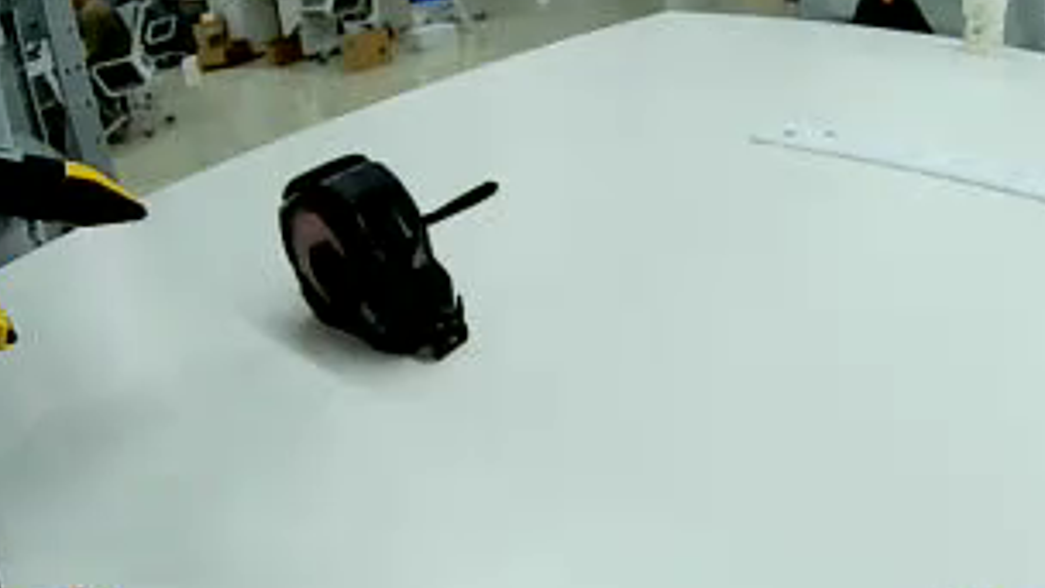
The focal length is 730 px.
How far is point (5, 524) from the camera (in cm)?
24.7
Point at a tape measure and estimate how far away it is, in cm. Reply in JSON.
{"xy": [376, 252], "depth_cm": 32.7}
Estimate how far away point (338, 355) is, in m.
0.348
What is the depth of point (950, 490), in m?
0.218
